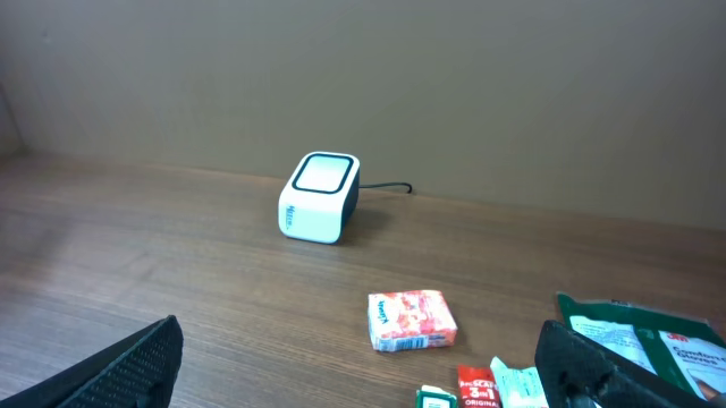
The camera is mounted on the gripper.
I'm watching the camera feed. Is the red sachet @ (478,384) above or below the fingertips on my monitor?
The red sachet @ (478,384) appears below the fingertips in the frame.

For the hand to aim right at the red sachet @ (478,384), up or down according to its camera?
Down, in the image.

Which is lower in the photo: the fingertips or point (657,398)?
In the photo, point (657,398) appears lower than the fingertips.

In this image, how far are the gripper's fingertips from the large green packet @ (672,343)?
Close to 0.367 meters.

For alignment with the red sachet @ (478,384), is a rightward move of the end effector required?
yes

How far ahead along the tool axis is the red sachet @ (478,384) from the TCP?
0.133 meters along the approach axis.

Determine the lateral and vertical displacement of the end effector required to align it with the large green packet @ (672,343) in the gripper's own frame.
It's 0.274 meters to the right and 0.175 meters down.

